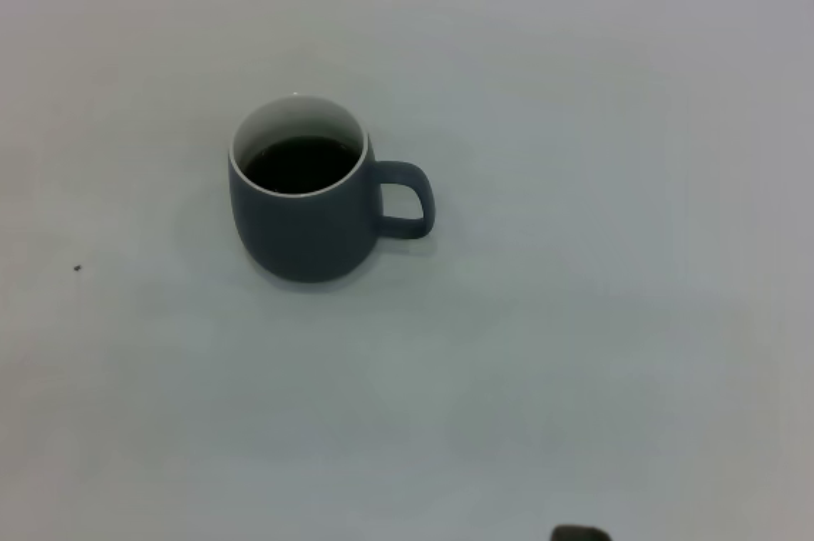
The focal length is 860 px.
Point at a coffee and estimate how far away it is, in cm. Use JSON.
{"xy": [298, 164], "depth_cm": 56.5}
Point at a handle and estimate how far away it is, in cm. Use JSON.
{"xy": [389, 171], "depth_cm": 53.8}
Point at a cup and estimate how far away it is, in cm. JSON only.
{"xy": [314, 235], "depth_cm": 52.3}
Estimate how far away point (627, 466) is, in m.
0.51
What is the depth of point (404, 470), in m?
0.51
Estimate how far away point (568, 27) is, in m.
0.71
